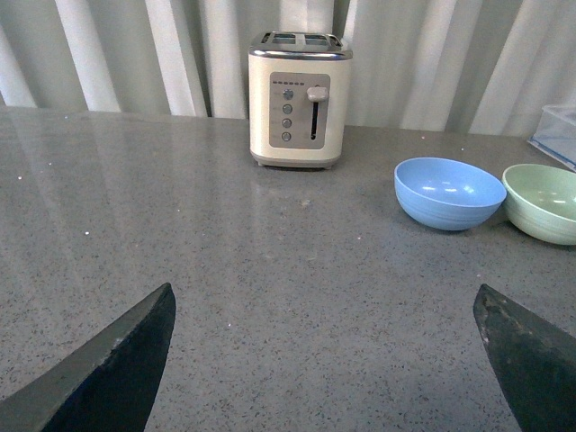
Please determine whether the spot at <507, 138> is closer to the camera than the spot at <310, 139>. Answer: no
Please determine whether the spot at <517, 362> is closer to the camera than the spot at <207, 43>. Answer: yes
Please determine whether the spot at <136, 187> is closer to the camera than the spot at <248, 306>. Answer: no
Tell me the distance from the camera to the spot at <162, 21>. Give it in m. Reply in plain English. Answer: The distance from the camera to the spot at <162, 21> is 0.688 metres.
